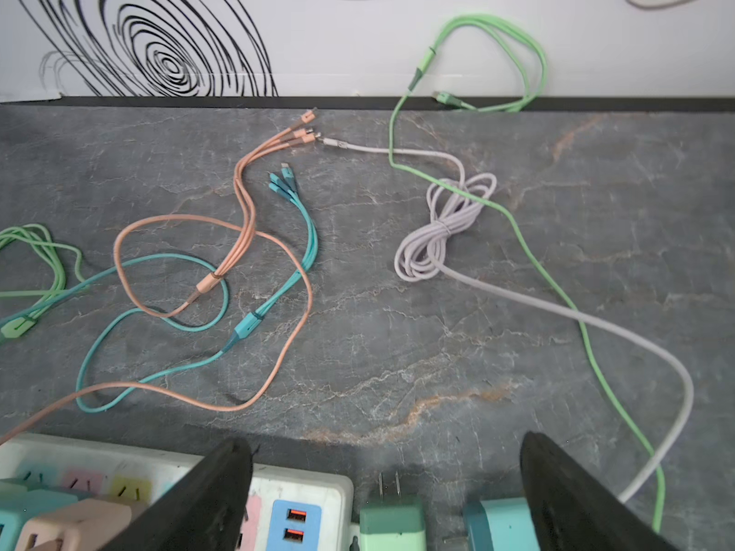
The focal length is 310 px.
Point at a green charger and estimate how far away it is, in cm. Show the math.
Location: (392, 515)
Opposite edges: (359, 511), (423, 511)
Apparent size = 423 − 359 = 64 px
Physical size ≈ 4.2 cm
Depth = focal length × physical size ÷ apparent size = 310 × 4.2 ÷ 64 = 20.3 cm
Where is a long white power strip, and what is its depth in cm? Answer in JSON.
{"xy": [107, 469], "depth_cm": 23.2}
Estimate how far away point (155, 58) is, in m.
0.413
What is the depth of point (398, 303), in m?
0.273
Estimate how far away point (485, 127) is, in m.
0.327
